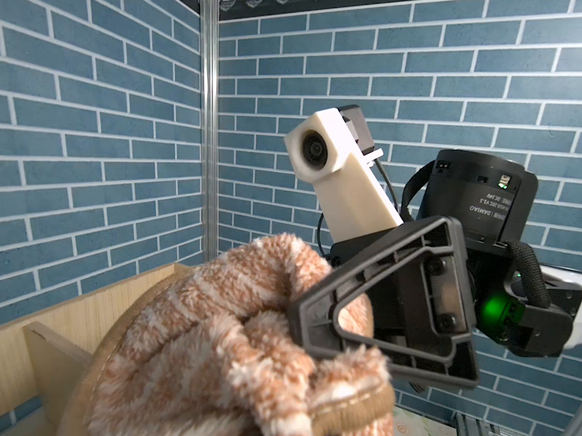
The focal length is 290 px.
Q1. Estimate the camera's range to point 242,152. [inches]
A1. 31 inches.

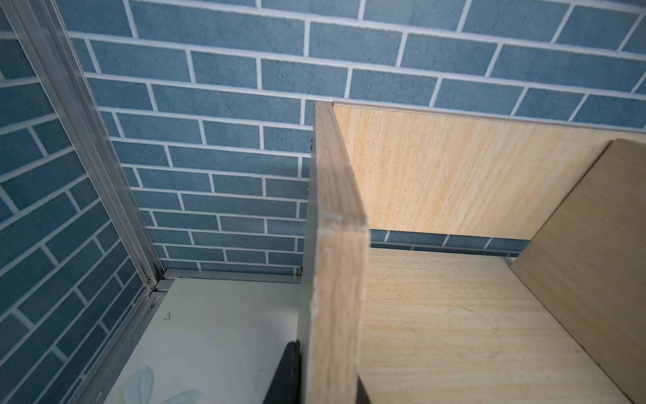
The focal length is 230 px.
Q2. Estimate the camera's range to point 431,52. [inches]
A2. 12 inches.

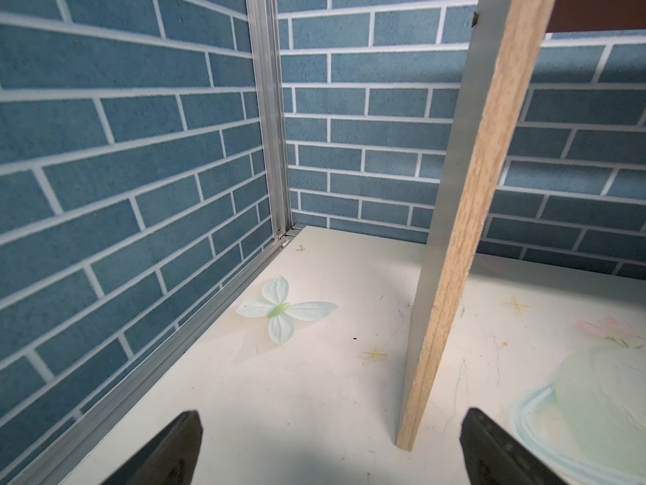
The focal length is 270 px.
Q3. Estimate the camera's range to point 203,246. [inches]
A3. 16 inches.

